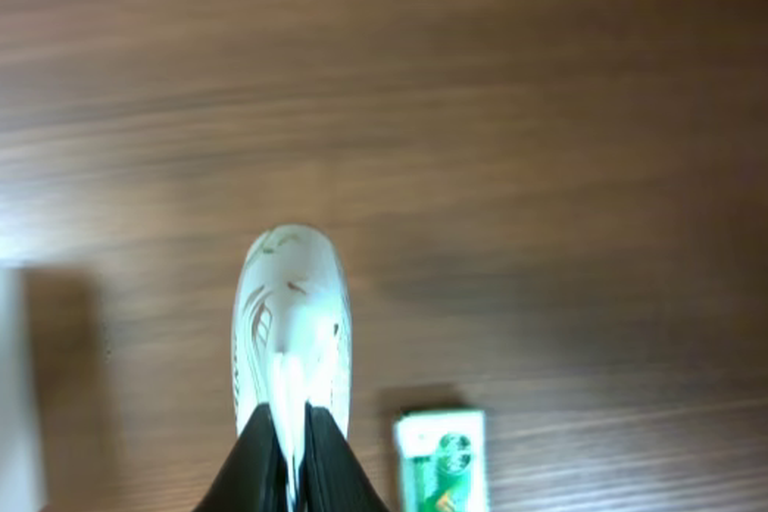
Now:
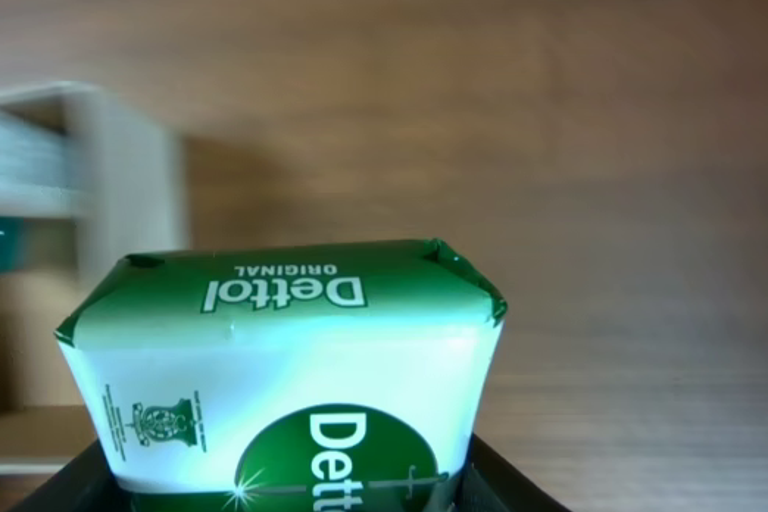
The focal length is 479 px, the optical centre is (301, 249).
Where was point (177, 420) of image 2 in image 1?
moved
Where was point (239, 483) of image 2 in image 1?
out of view
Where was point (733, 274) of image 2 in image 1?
[472, 362]
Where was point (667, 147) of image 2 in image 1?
[421, 267]
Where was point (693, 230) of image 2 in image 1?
[443, 330]
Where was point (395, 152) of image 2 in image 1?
[215, 274]
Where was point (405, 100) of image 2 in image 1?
[221, 231]
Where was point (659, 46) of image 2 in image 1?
[412, 188]
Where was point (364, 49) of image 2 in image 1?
[186, 187]
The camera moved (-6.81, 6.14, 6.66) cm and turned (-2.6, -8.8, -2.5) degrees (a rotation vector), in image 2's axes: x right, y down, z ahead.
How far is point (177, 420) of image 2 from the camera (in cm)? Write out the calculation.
Same point in image 1: it moved, so can't triangulate
Depth by eye ≈ 6.1 cm
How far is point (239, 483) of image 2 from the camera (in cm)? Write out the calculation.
Same point in image 1: out of view, so can't triangulate
Depth by eye ≈ 6.5 cm
